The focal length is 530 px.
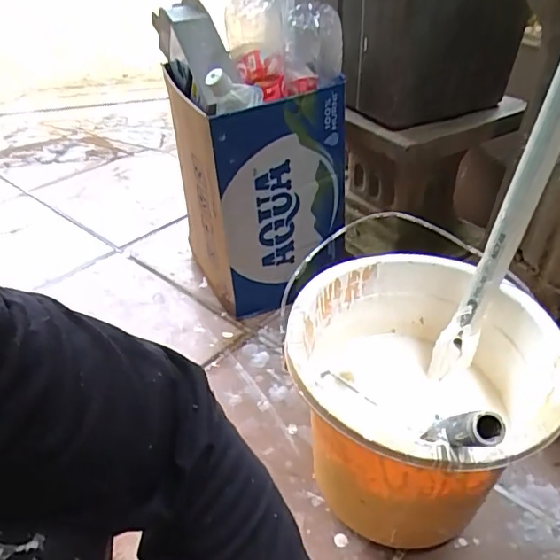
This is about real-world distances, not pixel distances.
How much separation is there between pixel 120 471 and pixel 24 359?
2.83 inches

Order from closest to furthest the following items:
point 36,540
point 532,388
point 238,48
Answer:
point 36,540 < point 532,388 < point 238,48

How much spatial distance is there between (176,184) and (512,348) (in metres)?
0.99

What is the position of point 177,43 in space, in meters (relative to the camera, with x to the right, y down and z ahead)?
(-0.172, -0.398, 0.896)

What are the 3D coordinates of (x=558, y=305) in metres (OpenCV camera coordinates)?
(0.418, 0.038, 0.797)

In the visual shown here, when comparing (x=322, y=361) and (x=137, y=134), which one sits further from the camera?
(x=137, y=134)

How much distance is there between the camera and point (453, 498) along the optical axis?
539 millimetres

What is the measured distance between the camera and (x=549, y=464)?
0.74 metres

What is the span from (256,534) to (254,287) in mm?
667

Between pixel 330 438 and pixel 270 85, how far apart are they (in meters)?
0.61

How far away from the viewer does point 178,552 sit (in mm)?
314

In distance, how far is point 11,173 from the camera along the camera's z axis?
1.54m

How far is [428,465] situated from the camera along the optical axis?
0.46 metres

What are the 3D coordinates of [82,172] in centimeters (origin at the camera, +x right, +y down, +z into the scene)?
(-56.9, -31.1, 153.4)

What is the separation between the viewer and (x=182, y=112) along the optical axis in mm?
861

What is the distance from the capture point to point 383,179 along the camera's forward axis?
3.335 feet

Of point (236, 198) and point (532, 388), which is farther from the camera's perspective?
point (236, 198)

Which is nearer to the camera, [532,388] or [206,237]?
[532,388]

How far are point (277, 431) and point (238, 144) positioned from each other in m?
0.43

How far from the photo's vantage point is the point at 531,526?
0.67 m

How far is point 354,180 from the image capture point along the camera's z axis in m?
1.14

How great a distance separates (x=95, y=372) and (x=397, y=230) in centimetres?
83.7

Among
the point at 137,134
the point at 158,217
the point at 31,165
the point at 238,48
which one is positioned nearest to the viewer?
the point at 238,48
